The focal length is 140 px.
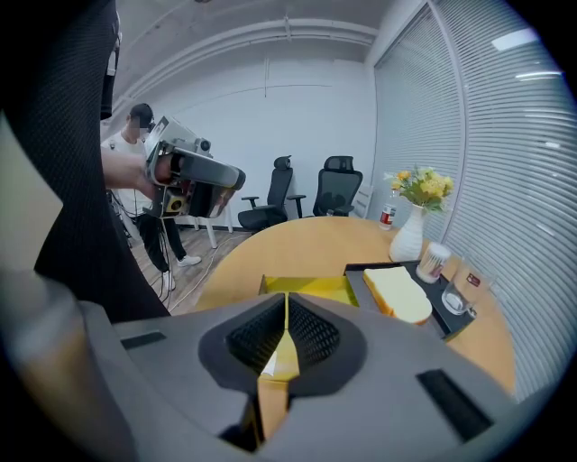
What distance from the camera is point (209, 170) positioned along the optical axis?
0.136 m

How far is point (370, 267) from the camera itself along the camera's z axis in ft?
0.919

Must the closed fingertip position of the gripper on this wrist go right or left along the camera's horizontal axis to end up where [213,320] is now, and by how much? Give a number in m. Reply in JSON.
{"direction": "left", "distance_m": 0.031}

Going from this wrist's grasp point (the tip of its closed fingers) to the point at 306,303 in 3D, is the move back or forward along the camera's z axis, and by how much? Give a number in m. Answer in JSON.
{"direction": "back", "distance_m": 0.020}

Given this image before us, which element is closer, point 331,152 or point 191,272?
point 191,272

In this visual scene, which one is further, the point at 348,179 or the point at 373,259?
the point at 348,179

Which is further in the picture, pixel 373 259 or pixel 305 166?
pixel 305 166

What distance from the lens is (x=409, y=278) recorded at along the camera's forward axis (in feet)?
0.733

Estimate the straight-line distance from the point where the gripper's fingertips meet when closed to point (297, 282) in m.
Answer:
0.206

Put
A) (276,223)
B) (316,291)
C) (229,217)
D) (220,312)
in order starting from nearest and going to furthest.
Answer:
1. (220,312)
2. (316,291)
3. (276,223)
4. (229,217)

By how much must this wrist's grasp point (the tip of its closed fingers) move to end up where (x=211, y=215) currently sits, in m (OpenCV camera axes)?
(-0.119, -0.073, 0.094)

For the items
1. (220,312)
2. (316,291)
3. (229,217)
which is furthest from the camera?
(229,217)

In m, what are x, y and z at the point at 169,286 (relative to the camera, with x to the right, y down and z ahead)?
(-1.193, 0.583, 1.015)

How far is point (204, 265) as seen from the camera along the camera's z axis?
1441mm

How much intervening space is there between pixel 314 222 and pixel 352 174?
91.5 centimetres

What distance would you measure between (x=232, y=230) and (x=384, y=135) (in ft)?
8.218

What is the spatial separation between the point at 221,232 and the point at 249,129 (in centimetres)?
169.8

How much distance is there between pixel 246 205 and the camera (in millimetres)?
2051

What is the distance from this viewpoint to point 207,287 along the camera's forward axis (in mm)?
303

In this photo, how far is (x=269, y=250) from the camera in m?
0.468

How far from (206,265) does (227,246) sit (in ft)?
1.458

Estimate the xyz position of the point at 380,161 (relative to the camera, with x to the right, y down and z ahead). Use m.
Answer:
(1.003, -0.733, 1.242)

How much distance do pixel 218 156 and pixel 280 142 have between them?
0.958 metres

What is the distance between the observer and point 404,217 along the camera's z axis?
0.929 m

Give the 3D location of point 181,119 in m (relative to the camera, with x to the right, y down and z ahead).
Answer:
(-1.783, -1.784, 1.514)

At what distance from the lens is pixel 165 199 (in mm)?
158

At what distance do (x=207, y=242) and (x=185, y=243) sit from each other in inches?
15.97
